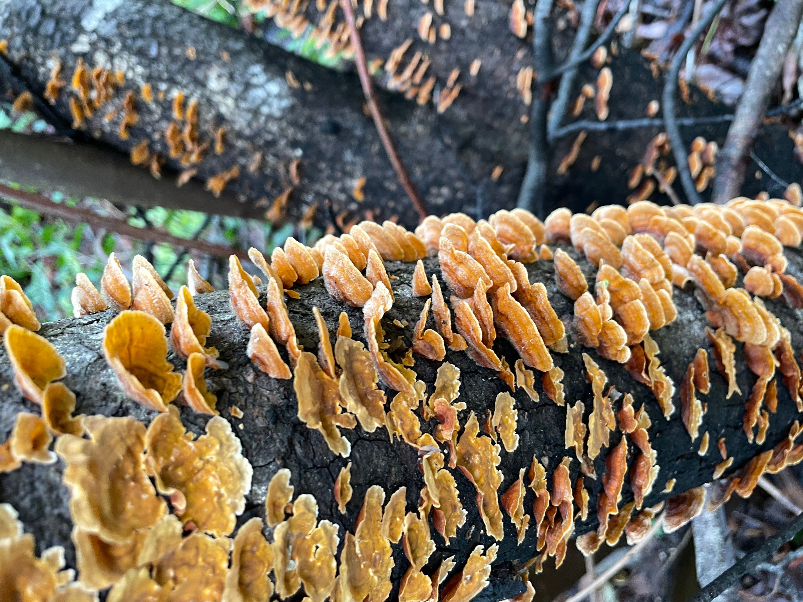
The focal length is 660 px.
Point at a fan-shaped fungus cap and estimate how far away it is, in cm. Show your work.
Location: (110, 478)
Endpoints: (92, 416), (126, 542)
Apparent size = sqrt((126 - 92)^2 + (542 - 416)^2) = 131 px
Real size ≈ 2.4 cm
Distance = focal length * real size / apparent size = 660 * 2.4 / 131 = 12.1 cm
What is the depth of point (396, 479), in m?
0.16
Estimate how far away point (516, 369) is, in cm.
18.1
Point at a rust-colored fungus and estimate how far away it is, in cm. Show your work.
Location: (200, 471)
Endpoints: (160, 415), (234, 527)
Apparent size = sqrt((234 - 160)^2 + (527 - 415)^2) = 134 px
Real size ≈ 2.7 cm
Distance = focal length * real size / apparent size = 660 * 2.7 / 134 = 13.3 cm
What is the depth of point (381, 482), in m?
0.16
